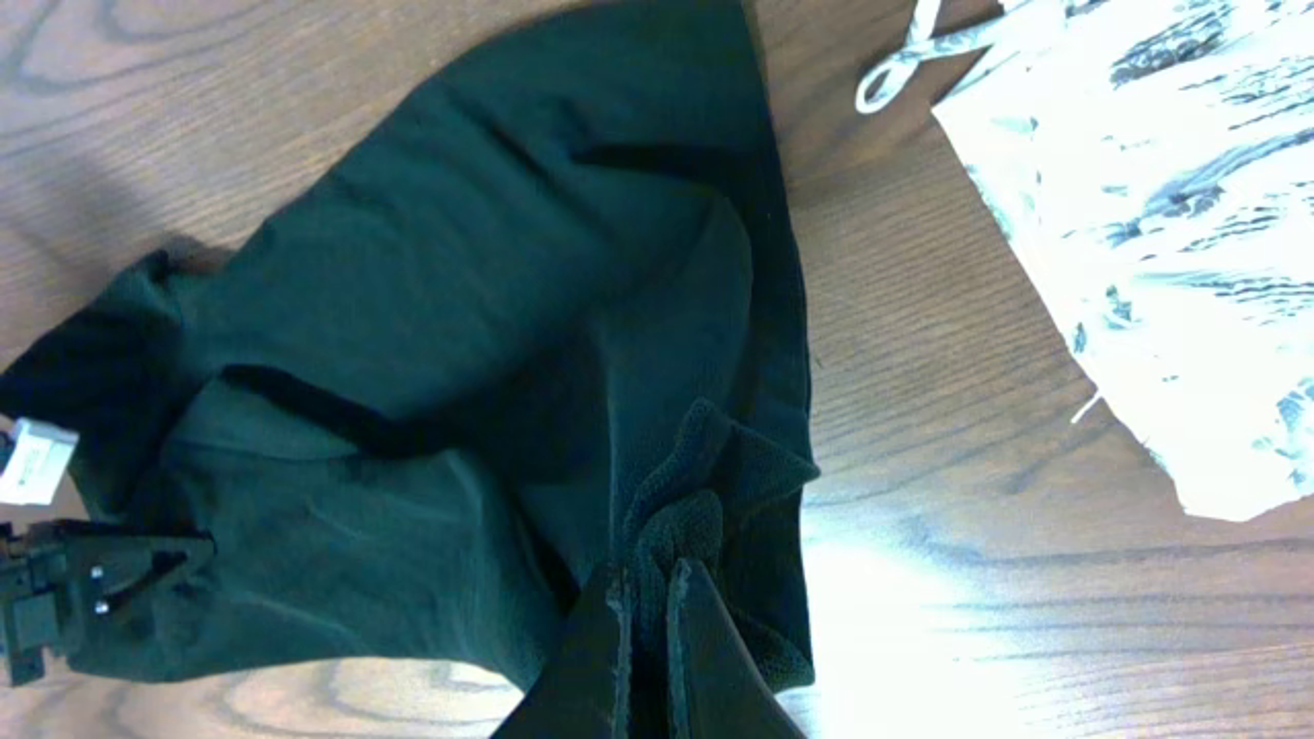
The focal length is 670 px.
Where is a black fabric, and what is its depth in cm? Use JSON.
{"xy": [462, 403], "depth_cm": 39.2}
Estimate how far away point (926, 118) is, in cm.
31.8
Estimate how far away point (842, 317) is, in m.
0.341
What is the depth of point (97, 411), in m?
0.446
